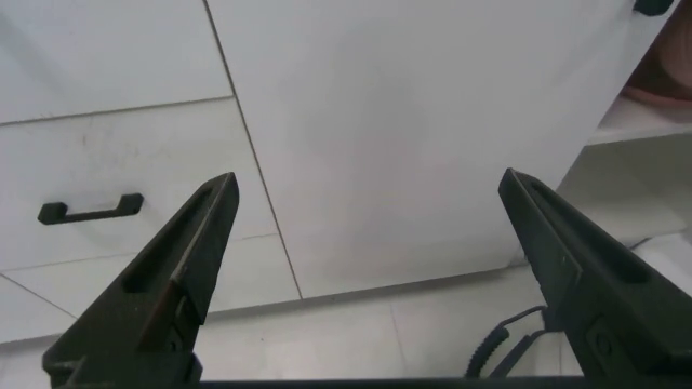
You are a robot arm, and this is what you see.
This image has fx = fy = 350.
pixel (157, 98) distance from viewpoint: 10.7 in.
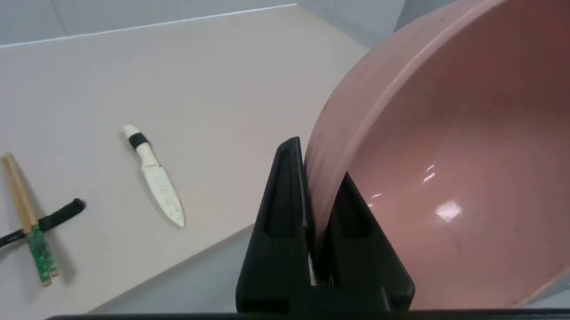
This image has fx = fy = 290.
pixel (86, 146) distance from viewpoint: 14.7 in.
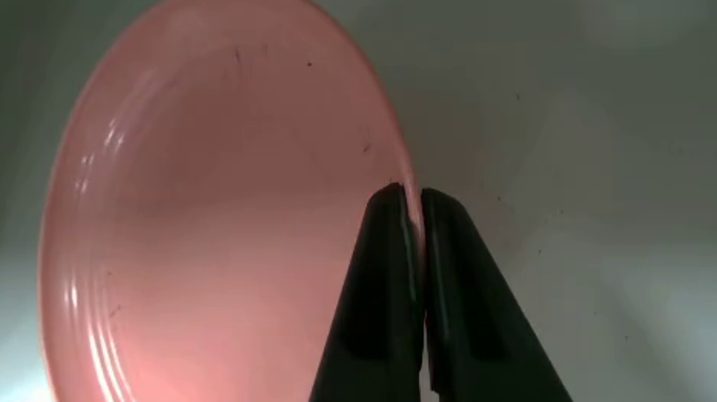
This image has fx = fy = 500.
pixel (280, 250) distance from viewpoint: 7.5 in.
